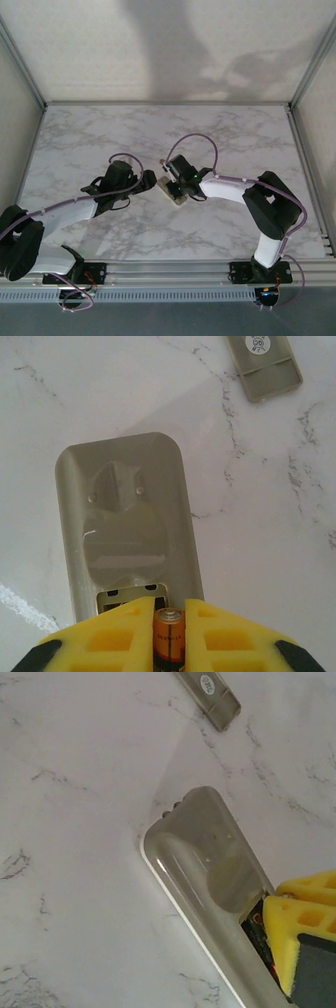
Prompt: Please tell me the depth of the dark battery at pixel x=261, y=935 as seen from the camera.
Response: About 202 mm.

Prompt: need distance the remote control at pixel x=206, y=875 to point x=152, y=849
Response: About 26 mm.

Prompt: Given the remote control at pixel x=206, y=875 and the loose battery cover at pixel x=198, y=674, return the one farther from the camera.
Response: The loose battery cover.

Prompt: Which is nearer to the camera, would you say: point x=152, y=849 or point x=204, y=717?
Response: Point x=152, y=849.

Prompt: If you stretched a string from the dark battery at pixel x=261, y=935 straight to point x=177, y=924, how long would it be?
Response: About 40 mm.

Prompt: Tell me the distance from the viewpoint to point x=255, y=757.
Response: About 238 mm.

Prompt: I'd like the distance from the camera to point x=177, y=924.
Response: About 200 mm.

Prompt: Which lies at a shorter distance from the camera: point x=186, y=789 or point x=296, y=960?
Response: Point x=296, y=960.

